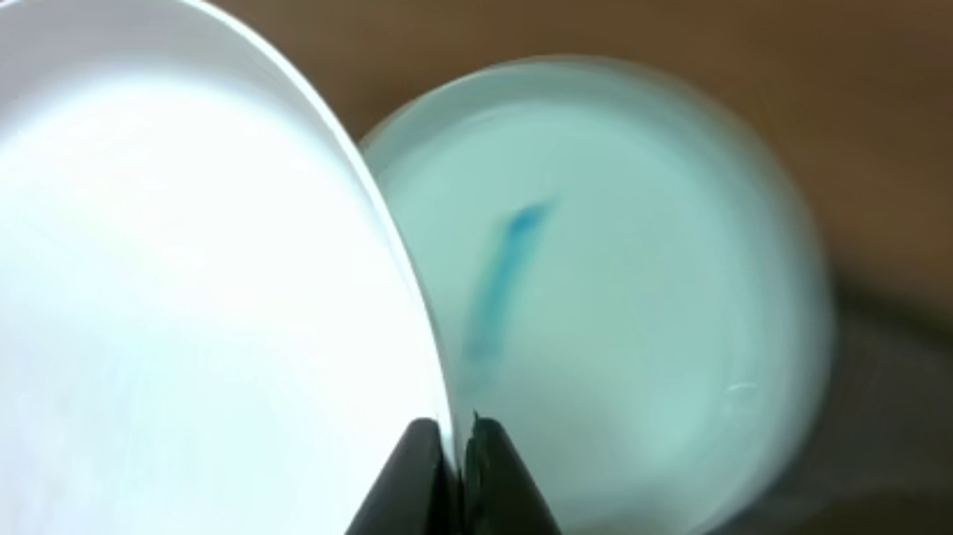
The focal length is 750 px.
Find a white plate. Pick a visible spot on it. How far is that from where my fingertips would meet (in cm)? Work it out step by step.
Where the fingertips would meet: pixel (452, 454), depth ≈ 9.5 cm
White plate: pixel (608, 236), depth ≈ 31.3 cm
Forward = object depth - fingertip depth = 31.3 - 9.5 = 21.8 cm
Right of the fingertips ≈ 6.4 cm
Down from the fingertips ≈ -1.1 cm
Total distance = sqrt(forward^2 + right^2 + down^2) = sqrt(21.8^2 + 6.4^2 + (-1.1)^2) = 22.7 cm
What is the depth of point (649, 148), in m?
0.329
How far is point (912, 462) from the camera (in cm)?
29.2
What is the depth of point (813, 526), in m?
0.279
